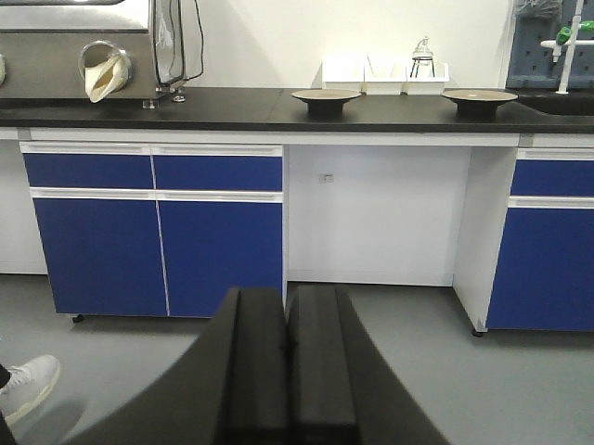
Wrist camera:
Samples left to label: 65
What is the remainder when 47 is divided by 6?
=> The remainder is 5.
please estimate depth for the grey floor at x=418, y=372
Answer in a sentence.
=> The distance from the camera to the grey floor at x=418, y=372 is 4.7 ft.
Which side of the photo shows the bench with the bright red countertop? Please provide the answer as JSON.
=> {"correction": "The countertop is black, not bright red.", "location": "It extends across the whole photo, from left to right."}
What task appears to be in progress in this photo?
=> No specific task is evident; the camera simply faces a workbench from across the floor.
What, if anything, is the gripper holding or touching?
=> Nothing that can be seen.
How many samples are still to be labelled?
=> 65 samples
